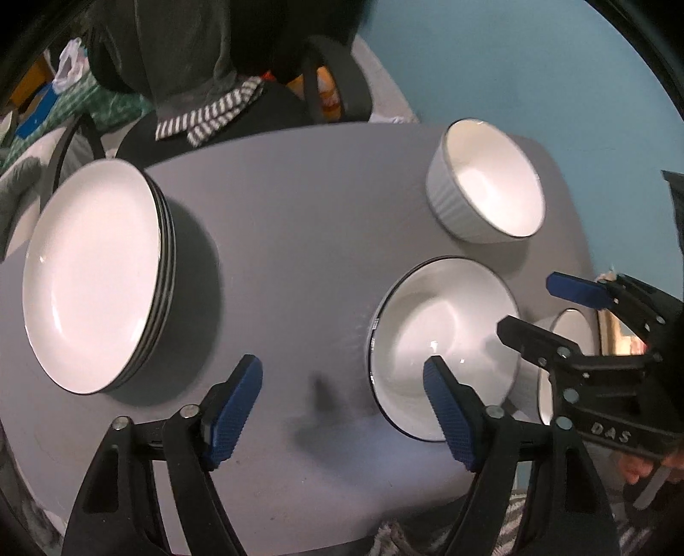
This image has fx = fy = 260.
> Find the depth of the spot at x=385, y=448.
It's 17.3 centimeters away.
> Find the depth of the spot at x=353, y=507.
It's 16.0 centimeters away.
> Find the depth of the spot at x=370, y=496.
It's 16.3 centimeters away.
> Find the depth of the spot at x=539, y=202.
It's 16.6 centimeters away.
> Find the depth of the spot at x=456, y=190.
It's 15.5 centimeters away.
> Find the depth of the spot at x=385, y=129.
It's 21.8 centimeters away.
